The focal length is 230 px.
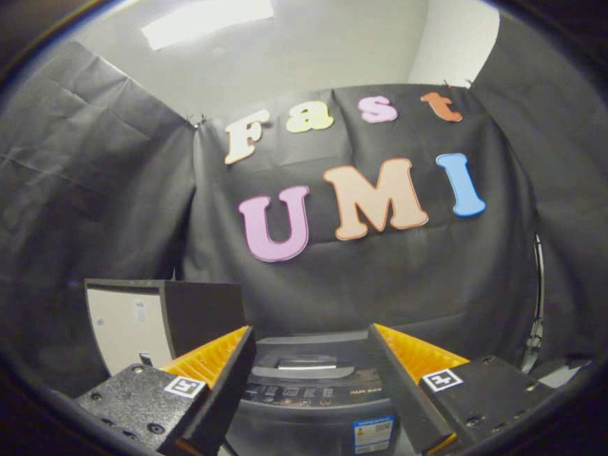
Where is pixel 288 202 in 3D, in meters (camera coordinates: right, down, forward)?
(-0.069, -0.136, 1.044)

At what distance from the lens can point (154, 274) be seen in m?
0.92

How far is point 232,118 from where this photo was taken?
4.314 feet

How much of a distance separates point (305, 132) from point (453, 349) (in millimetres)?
1441

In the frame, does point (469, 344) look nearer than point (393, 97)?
Yes

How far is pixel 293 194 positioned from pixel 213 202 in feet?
1.49

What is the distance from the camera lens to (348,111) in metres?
1.12

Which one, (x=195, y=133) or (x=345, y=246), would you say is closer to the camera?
(x=345, y=246)

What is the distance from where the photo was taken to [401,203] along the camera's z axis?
93.7cm

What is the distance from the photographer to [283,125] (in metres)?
1.18

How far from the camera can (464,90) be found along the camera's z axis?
1048 millimetres

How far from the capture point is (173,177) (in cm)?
112.7

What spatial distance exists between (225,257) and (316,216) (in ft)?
1.59

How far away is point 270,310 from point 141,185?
934 millimetres

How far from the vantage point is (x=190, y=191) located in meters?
1.19

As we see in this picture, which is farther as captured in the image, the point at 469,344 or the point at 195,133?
the point at 195,133

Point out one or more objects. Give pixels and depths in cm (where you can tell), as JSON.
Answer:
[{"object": "washing machine", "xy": [314, 401]}, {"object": "box", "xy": [160, 320]}, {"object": "cloth wall", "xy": [391, 281], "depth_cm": 87.1}]

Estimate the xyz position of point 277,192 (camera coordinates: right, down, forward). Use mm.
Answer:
(-128, -190, 1072)
